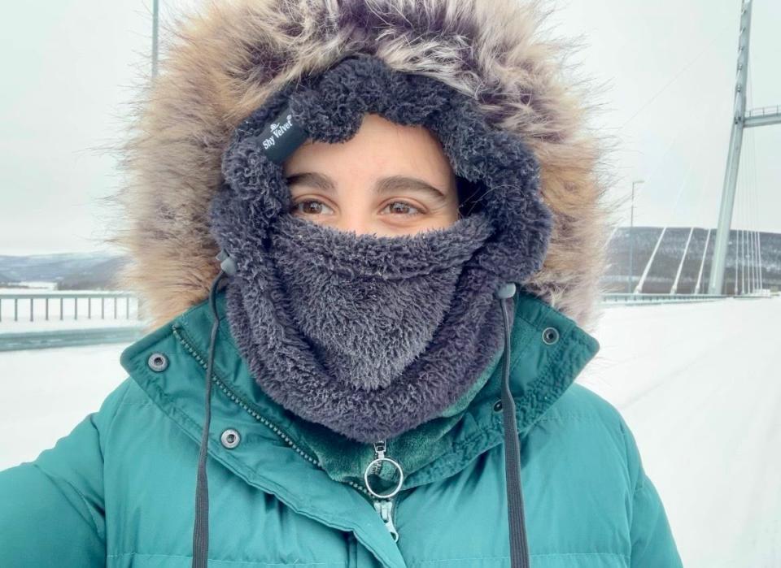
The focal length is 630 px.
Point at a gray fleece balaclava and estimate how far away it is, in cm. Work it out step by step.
Pixel: (373, 288)
Endpoints: (356, 438), (389, 67)
Size in the image = √((389 − 356)² + (438 − 67)²) = 372 px
True size ≈ 28.5 cm
Depth = focal length × true size / size in the image = 630 × 28.5 / 372 = 48.3 cm
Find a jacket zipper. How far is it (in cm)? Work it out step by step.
Pixel: (277, 430)
Endpoints: (171, 327), (397, 532)
Size in the image = √((397 − 171)² + (532 − 327)²) = 305 px
True size ≈ 22.3 cm
Depth = focal length × true size / size in the image = 630 × 22.3 / 305 = 46.1 cm
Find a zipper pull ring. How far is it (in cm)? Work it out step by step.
Pixel: (378, 467)
Endpoints: (378, 441), (386, 498)
Size in the image = √((386 − 378)² + (498 − 441)²) = 58 px
True size ≈ 4.2 cm
Depth = focal length × true size / size in the image = 630 × 4.2 / 58 = 45.6 cm
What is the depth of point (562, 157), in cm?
55.1
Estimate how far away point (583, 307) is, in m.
0.58
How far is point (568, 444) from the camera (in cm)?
50.2
